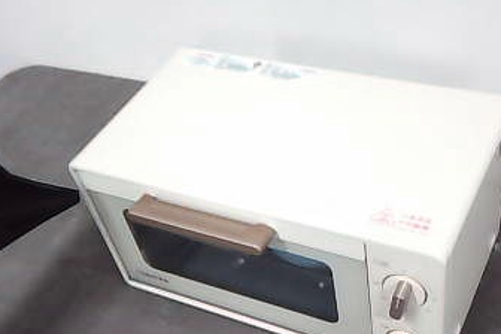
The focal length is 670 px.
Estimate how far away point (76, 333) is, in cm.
75.4
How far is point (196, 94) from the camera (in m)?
0.677
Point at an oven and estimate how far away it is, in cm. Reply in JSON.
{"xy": [322, 123], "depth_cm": 61.9}
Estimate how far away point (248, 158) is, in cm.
59.9
